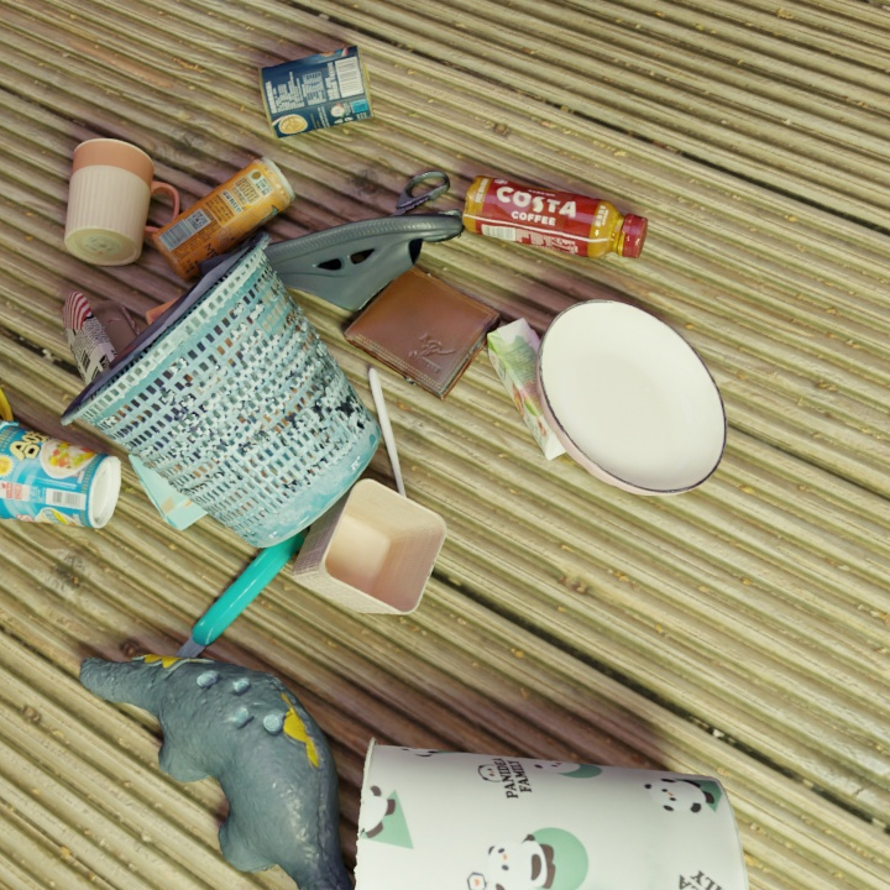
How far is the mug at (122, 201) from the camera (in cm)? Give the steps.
Edges: (120, 139), (120, 266)
True size ≈ 13.3 cm
Size in pixels = 266 − 139 = 127 px
Focal length ≈ 1130 px
Depth = focal length × true size ÷ size in pixels = 1130 × 13.3 ÷ 127 = 118.3 cm
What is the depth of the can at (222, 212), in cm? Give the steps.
Edges: (165, 258), (285, 176)
True size ≈ 15.0 cm
Size in pixels = √((285 − 165)² + (258 − 176)²) = 145 px
Depth = focal length × true size ÷ size in pixels = 1130 × 15.0 ÷ 145 = 116.9 cm
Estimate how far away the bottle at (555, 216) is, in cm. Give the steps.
Edges: (464, 202), (645, 238)
True size ≈ 17.9 cm
Size in pixels = √((645 − 464)² + (238 − 202)²) = 185 px
Depth = focal length × true size ÷ size in pixels = 1130 × 17.9 ÷ 185 = 109.3 cm
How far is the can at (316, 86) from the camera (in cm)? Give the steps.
Edges: (263, 103), (365, 80)
True size ≈ 11.1 cm
Size in pixels = √((365 − 263)² + (103 − 80)²) = 105 px
Depth = focal length × true size ÷ size in pixels = 1130 × 11.1 ÷ 105 = 119.5 cm
